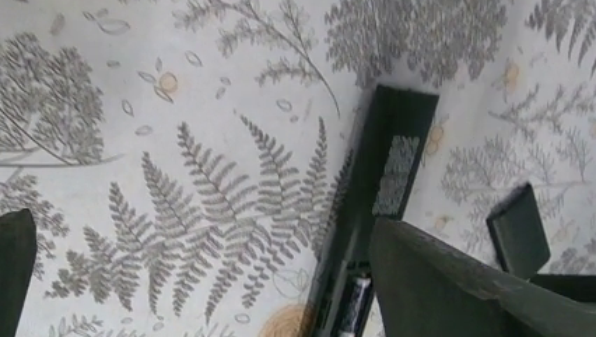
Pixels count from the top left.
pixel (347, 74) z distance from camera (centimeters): 28.8
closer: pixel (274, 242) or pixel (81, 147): pixel (81, 147)
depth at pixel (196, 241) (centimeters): 26.9
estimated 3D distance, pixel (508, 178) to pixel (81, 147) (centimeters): 27.0
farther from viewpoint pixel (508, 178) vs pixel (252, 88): pixel (508, 178)
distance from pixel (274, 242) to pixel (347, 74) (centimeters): 8.8
